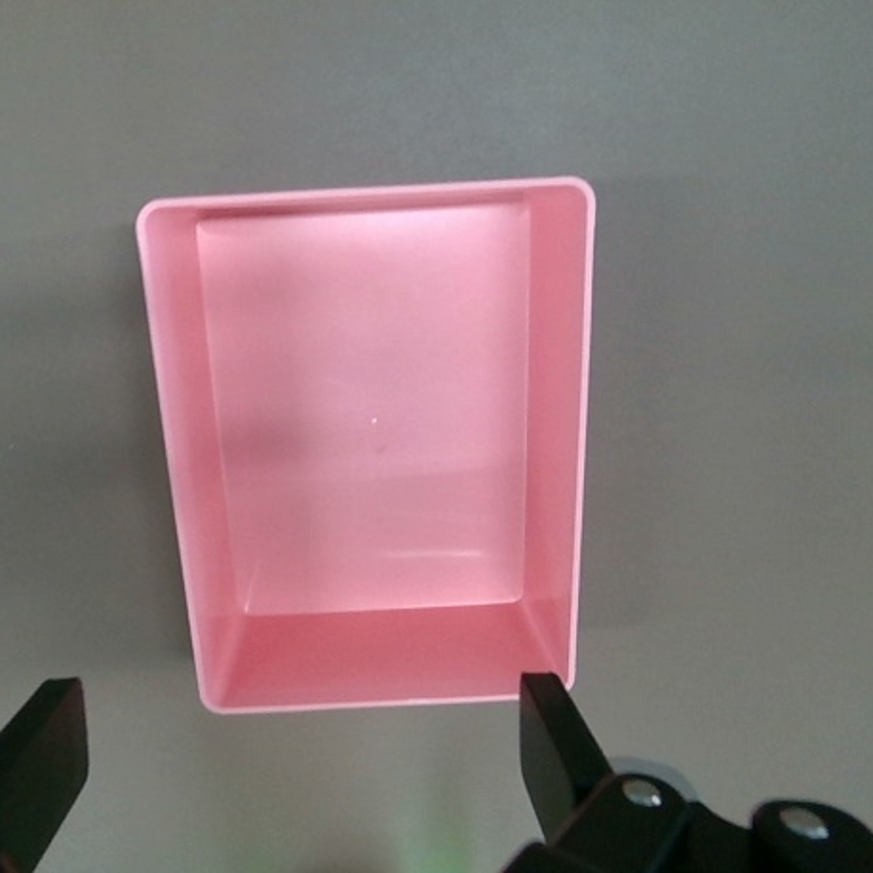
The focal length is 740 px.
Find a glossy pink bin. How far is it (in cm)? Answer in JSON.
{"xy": [371, 350], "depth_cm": 50.5}
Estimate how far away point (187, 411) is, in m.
0.458
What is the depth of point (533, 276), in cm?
48.0
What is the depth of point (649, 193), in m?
0.472
